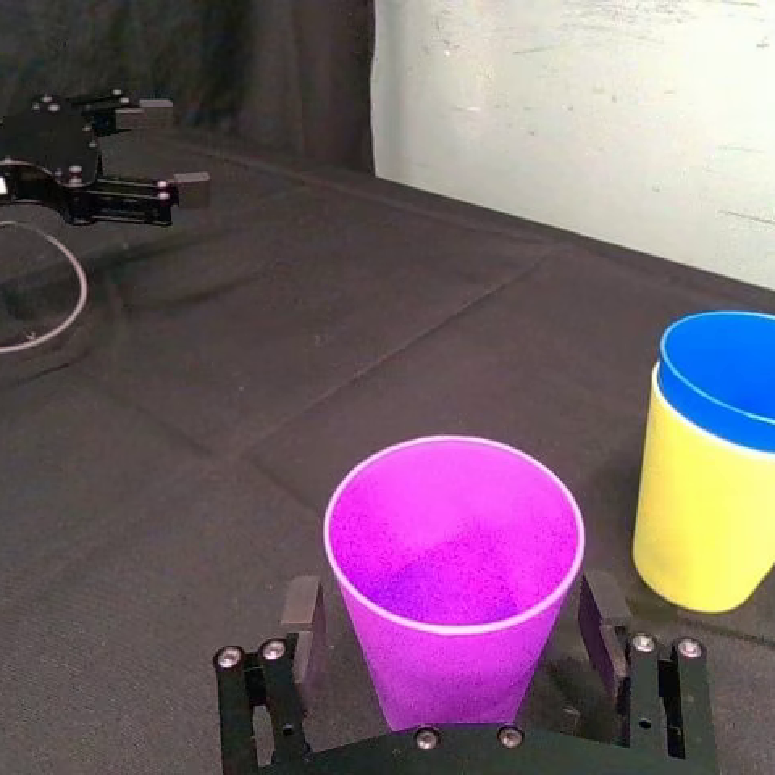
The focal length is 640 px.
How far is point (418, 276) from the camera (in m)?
0.451
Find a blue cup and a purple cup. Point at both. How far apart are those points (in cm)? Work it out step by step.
Blue cup: at (769, 383), depth ≈ 21.7 cm
Purple cup: at (454, 536), depth ≈ 20.1 cm
Difference in the image plane ≈ 12.0 cm
Depth difference = 21.7 − 20.1 = 1.6 cm
Total distance = √(difference in the image plane² + depth difference²) = √(12.0² + 1.6²) = 12.1 cm
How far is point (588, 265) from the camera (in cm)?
46.1
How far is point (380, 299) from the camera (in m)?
0.425
